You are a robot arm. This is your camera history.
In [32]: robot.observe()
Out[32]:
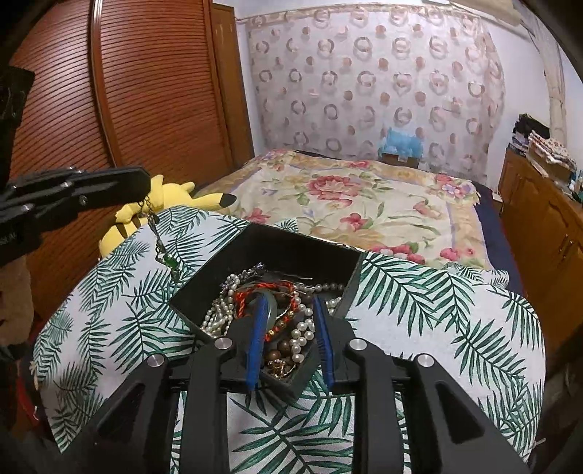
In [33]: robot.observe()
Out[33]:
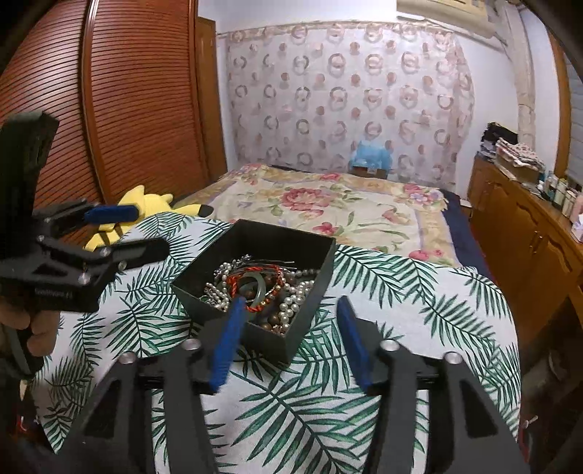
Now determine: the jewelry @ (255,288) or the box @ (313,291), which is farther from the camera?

The jewelry

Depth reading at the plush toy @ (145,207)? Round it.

Roughly 25 inches

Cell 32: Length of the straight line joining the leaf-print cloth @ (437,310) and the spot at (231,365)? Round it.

Roughly 8 inches

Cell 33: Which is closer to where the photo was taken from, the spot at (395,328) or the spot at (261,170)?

The spot at (395,328)

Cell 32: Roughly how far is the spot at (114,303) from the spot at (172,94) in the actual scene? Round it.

Roughly 41 inches

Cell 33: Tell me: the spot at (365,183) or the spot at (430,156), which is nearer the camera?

The spot at (365,183)

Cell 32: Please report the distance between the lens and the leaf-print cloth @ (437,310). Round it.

Roughly 7 inches

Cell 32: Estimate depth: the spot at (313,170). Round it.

Roughly 48 inches

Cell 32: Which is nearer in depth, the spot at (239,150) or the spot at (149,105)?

The spot at (149,105)

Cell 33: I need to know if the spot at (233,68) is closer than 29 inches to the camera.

Nope

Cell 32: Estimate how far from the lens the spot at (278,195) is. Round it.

Roughly 40 inches

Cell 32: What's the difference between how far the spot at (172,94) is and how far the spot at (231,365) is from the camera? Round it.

Roughly 29 inches

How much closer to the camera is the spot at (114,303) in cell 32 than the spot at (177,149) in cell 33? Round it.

32 inches

